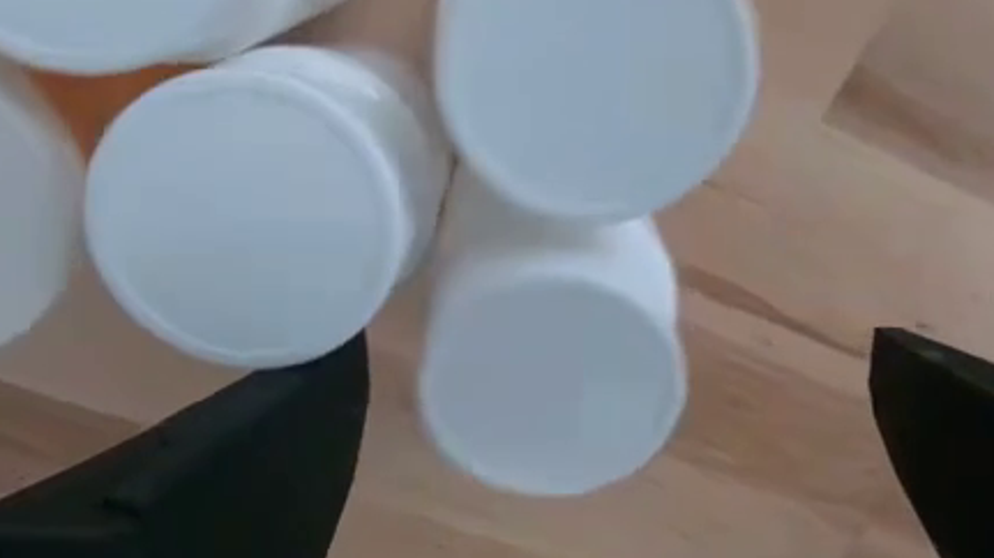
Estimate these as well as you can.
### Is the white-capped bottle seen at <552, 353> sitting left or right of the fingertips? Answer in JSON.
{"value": "left"}

